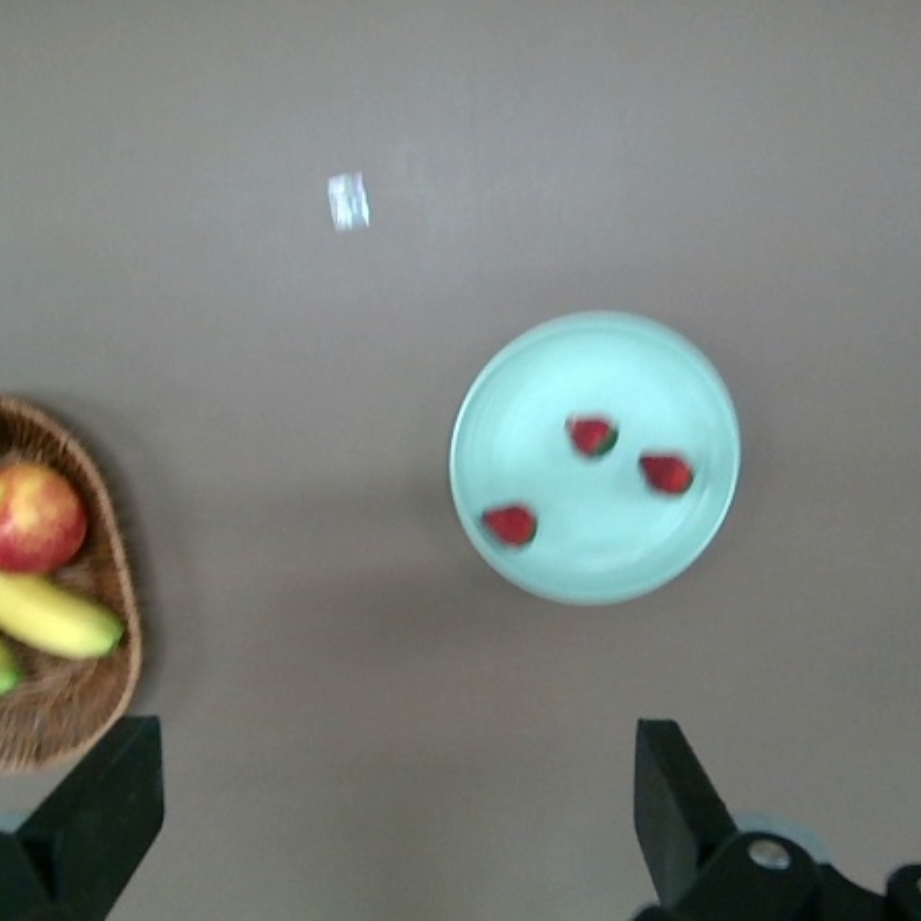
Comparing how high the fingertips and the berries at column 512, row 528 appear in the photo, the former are lower.
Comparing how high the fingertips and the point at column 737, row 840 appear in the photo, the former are higher.
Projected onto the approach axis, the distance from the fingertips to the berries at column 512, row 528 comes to 0.386 meters.
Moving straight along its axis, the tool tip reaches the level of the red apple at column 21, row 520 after 0.351 meters.
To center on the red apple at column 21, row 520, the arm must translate left.
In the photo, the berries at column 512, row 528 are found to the right of the gripper.
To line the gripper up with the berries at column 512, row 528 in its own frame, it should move 0.051 meters to the right and 0.037 meters down.
